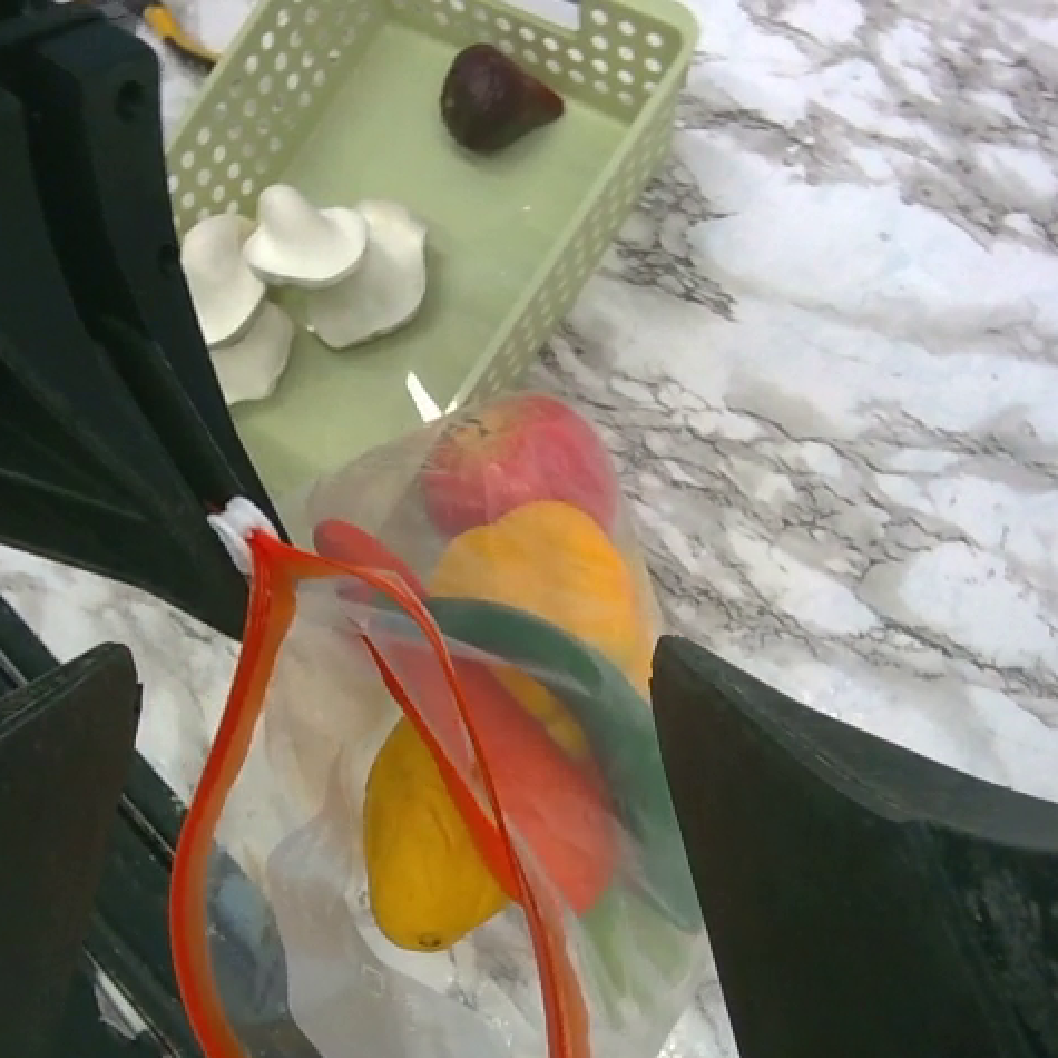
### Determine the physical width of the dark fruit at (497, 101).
5 centimeters.

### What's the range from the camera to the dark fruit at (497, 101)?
44 centimeters.

